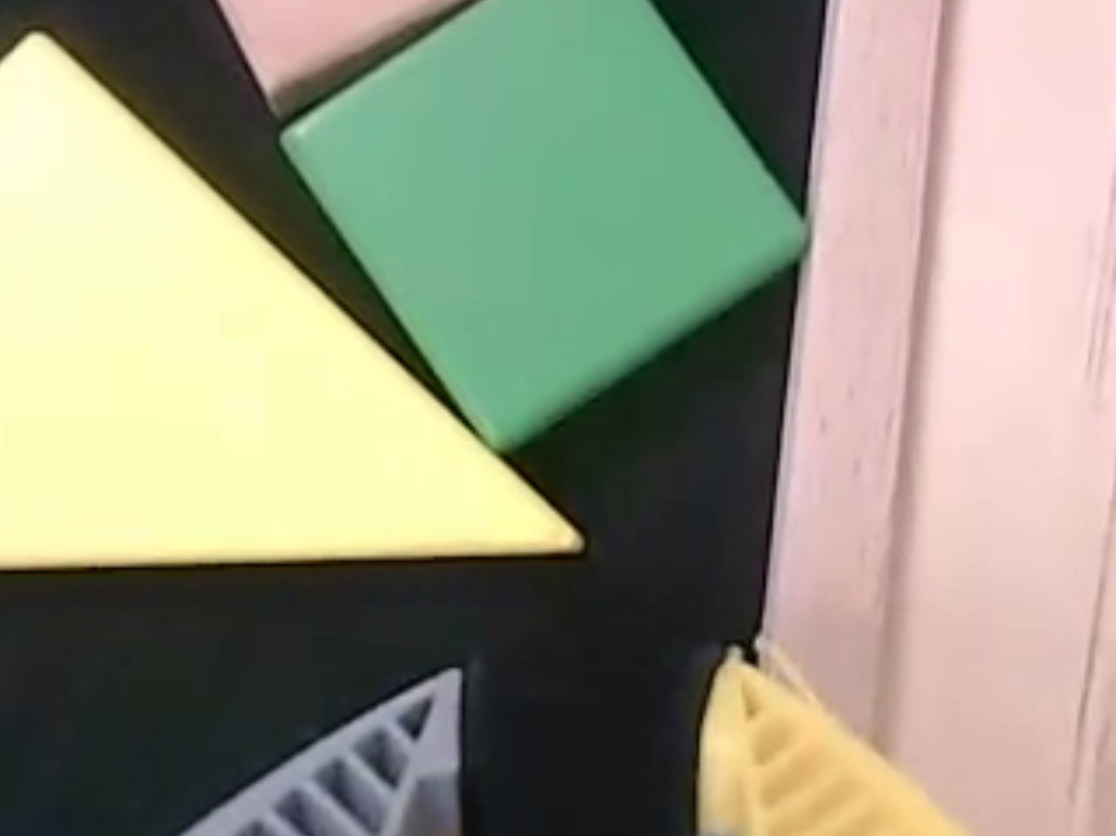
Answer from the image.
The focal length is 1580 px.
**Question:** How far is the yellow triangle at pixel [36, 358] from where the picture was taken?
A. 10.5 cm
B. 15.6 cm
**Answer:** B

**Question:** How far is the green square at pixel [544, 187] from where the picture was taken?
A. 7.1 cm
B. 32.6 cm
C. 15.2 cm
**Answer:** C

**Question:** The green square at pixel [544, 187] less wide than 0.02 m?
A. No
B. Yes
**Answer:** A

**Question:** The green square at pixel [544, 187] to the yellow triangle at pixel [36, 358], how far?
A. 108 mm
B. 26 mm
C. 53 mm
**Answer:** C

